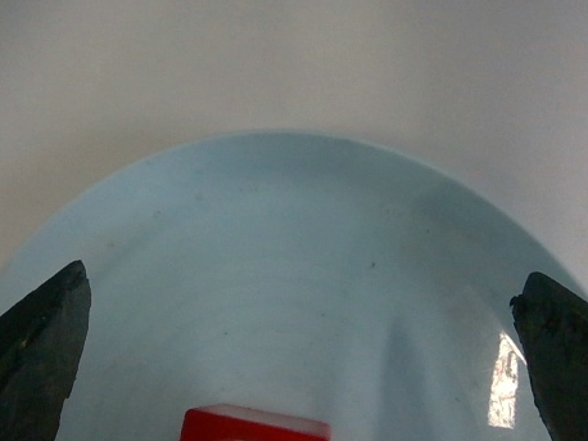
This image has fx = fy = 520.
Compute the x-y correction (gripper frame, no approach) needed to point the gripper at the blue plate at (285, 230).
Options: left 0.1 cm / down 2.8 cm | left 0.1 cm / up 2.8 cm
left 0.1 cm / down 2.8 cm
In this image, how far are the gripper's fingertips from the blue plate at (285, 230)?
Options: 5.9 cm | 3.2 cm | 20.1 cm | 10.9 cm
5.9 cm
